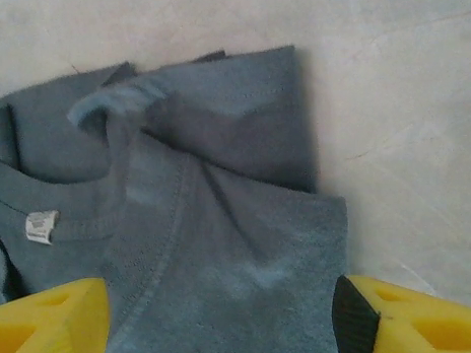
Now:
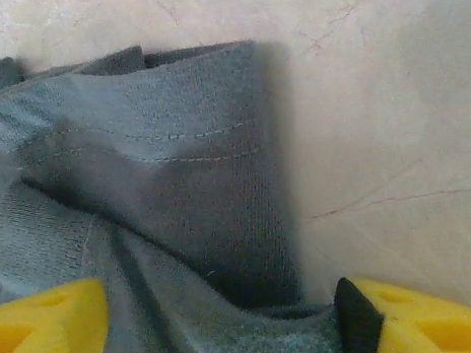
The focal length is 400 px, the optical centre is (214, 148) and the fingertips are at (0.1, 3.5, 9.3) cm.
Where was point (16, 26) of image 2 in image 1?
[147, 41]
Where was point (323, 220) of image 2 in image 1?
[353, 161]
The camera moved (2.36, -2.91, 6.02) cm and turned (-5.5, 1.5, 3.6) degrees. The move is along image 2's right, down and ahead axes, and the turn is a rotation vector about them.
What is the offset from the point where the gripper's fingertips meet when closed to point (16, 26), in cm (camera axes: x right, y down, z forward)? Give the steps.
In image 1: (147, 41)
Lens distortion: small
Without the rotation = (147, 41) rotated by (5.5, -1.5, -3.6) degrees = (126, 3)
Parallax in x = 126 - 16 = 110 px
Pixels from centre = 126 - 214 = -88 px
Depth = (focal length * move right - pixels from centre * move ahead) / parallax = (400 * 2.36 - (-88) * 6.02) / 110 = (944 - (-529.76)) / 110 = 1473.76 / 110 = 13.4 cm
Right of the camera = (x - centre x) * depth / focal length = (16 - 214) * 13.4 / 400 = -6.6 cm
Down from the camera = (y - centre y) * depth / focal length = (26 - 148) * 13.4 / 400 = -4.1 cm
Offset = (right, down, depth) - fingertips = (-6.6, -4.1, 13.4) - (0.1, 3.5, 9.3) = (-6.7, -7.6, 4.1) cm
Would the fingertips close on that exact spot? no
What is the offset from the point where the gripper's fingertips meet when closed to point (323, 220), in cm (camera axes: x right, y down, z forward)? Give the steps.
In image 1: (353, 161)
Lens distortion: small
Without the rotation = (353, 161) rotated by (5.5, -1.5, -3.6) degrees = (341, 114)
Parallax in y = 114 - 220 = -106 px
Pixels from centre = 114 - 148 = -34 px
Depth = (focal length * move down - pixels from centre * move ahead) / parallax = (400 * (-2.91) - (-34) * 6.02) / (-106) = (-1164 - (-204.68)) / (-106) = -959.32 / (-106) = 9.1 cm
Right of the camera = (x - centre x) * depth / focal length = (323 - 214) * 9.1 / 400 = 2.5 cm
Down from the camera = (y - centre y) * depth / focal length = (220 - 148) * 9.1 / 400 = 1.6 cm
Offset = (right, down, depth) - fingertips = (2.5, 1.6, 9.1) - (0.1, 3.5, 9.3) = (2.4, -1.9, -0.2) cm
Would the fingertips close on that exact spot? maybe
